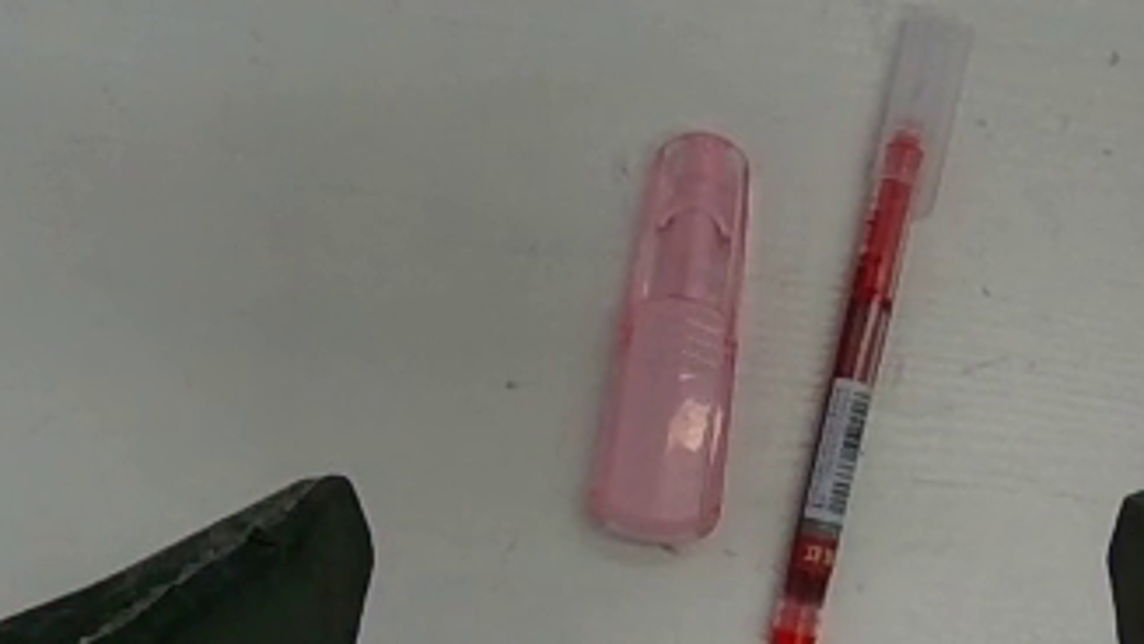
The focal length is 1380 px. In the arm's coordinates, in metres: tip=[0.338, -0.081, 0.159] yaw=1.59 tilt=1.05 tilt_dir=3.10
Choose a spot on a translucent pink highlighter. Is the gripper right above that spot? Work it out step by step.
Translucent pink highlighter: pixel (662, 439)
Where the gripper would land: (685, 549)
Error right in the image ≈ -0.006 m
Error up in the image ≈ 0.021 m
Image right, in the arm's axes = (cos(yaw), sin(yaw)) = (cos(1.59), sin(1.59)) = (-0.019, 1.000)
Image up, in the arm's axes = (-sin(yaw), cos(yaw)) = (-1.000, -0.019)
Move = error right × image right + error up × image up = -0.006 × (-0.019, 1.000) + 0.021 × (-1.000, -0.019) = (-0.021, -0.006) m
Goal = tip + move = (0.338, -0.081) + (-0.021, -0.006) = (0.317, -0.087) m
Length of the move = √((-0.021)² + (-0.006)²) = 0.022 m
Lined up (within 0.02 m)? 0.022 ≥ 0.02, so no
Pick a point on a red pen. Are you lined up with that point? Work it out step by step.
Red pen: pixel (935, 43)
Where the gripper would land: (685, 549)
Error right in the image ≈ 0.052 m
Error up in the image ≈ 0.109 m
Image right, in the arm's axes = (cos(yaw), sin(yaw)) = (cos(1.59), sin(1.59)) = (-0.019, 1.000)
Image up, in the arm's axes = (-sin(yaw), cos(yaw)) = (-1.000, -0.019)
Move = error right × image right + error up × image up = 0.052 × (-0.019, 1.000) + 0.109 × (-1.000, -0.019) = (-0.110, 0.050) m
Goal = tip + move = (0.338, -0.081) + (-0.110, 0.050) = (0.228, -0.031) m
Length of the move = √((-0.110)² + 0.050²) = 0.121 m
Lined up (within 0.02 m)? 0.121 ≥ 0.02, so no
